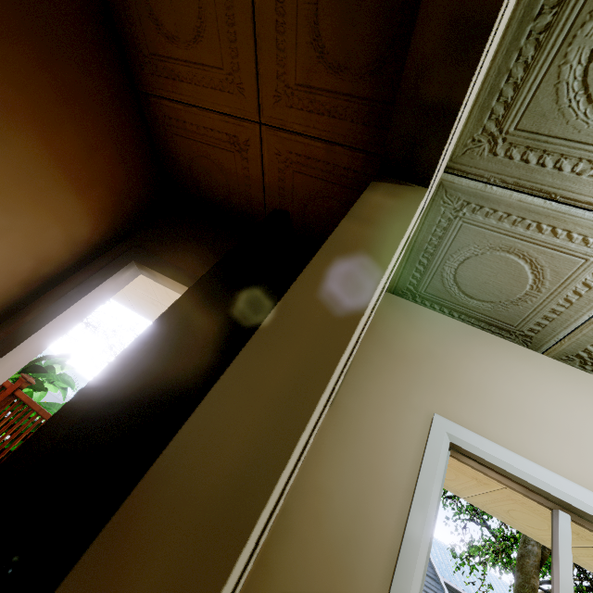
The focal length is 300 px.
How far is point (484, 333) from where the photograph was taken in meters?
1.92

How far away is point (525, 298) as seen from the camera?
1639 mm

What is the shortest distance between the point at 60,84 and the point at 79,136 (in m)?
0.26

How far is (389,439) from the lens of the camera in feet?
4.88

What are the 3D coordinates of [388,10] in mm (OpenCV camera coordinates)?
(353, -1094, 1135)

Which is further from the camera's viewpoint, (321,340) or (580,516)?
(580,516)

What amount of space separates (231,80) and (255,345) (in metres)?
1.73

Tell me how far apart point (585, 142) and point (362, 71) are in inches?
35.9

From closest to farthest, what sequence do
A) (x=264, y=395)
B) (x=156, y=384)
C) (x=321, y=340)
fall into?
(x=264, y=395)
(x=321, y=340)
(x=156, y=384)

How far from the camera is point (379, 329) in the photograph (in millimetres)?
1909

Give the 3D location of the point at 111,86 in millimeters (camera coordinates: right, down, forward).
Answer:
(-1165, -1323, 1869)

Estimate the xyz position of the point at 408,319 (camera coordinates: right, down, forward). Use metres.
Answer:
(0.74, 0.15, 1.97)

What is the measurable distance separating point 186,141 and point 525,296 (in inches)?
92.8

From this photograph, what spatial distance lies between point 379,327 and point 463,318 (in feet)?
1.84

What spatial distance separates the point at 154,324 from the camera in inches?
31.3

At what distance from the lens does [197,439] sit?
400 millimetres

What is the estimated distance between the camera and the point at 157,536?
0.33m

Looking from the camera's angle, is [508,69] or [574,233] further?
[574,233]

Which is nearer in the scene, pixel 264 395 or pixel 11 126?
pixel 264 395

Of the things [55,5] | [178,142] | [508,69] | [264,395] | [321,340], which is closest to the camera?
[264,395]

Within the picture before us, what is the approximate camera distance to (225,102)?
174cm

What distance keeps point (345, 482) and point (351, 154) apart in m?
1.63

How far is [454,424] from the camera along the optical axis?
1.53 meters
